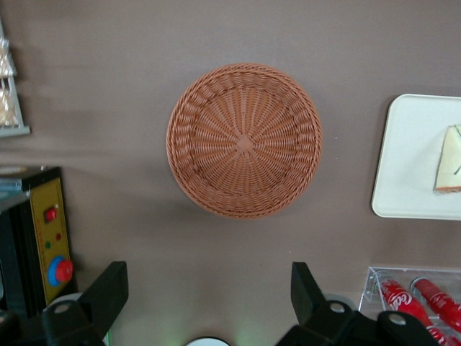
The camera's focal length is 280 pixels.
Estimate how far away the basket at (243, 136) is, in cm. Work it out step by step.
True span ~ 28.9 cm
Opposite edges: (244, 63), (244, 218)
Apparent span = 218 - 63 = 155 px
Depth = focal length * true span / apparent span = 280 * 28.9 / 155 = 52.2 cm
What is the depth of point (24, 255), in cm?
48.1
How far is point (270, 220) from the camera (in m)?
0.63
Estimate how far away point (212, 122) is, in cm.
56.2
